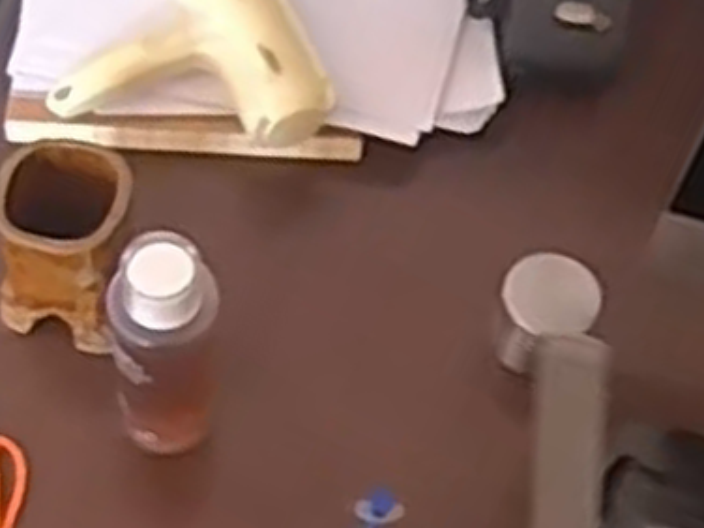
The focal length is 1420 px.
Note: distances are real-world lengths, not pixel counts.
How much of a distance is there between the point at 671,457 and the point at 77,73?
48.8 cm

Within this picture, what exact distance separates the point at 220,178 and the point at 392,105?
0.136m

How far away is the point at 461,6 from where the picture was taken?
110.6 centimetres

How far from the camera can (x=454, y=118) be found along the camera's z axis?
3.486 feet

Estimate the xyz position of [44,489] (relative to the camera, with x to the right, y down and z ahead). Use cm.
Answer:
(-21.8, 15.9, 97.7)

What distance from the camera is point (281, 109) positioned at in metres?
0.991

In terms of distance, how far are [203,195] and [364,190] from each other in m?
0.119

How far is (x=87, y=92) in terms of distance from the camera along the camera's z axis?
40.30 inches

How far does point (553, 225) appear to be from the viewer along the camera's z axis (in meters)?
1.064

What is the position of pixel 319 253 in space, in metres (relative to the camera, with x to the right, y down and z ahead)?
(-0.025, -0.007, 1.040)

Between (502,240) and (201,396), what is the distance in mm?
259

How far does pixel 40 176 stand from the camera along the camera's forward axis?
90.9 cm

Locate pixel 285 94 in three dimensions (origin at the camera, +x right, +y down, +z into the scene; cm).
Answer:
(-4.7, -11.7, 99.0)

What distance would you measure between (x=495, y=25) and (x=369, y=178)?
0.151 meters

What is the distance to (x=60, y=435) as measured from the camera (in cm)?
97.7

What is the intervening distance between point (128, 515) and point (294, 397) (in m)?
0.148

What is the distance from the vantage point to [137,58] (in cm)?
103.0

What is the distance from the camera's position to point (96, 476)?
99.3 cm
